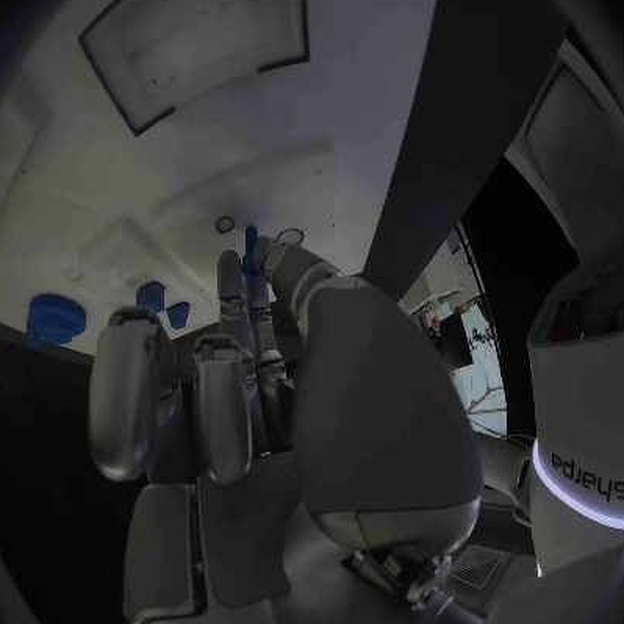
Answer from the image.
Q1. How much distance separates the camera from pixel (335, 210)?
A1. ~6.3 inches

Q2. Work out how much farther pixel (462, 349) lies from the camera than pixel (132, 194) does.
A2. ~53.4 inches

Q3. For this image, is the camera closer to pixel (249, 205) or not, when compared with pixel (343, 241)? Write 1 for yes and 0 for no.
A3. 1

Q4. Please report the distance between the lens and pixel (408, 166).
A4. ~5.4 inches

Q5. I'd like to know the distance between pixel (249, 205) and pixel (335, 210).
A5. ~2.7 inches

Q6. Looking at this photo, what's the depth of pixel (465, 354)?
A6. ~55.8 inches

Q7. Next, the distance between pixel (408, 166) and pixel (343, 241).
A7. ~3.3 inches

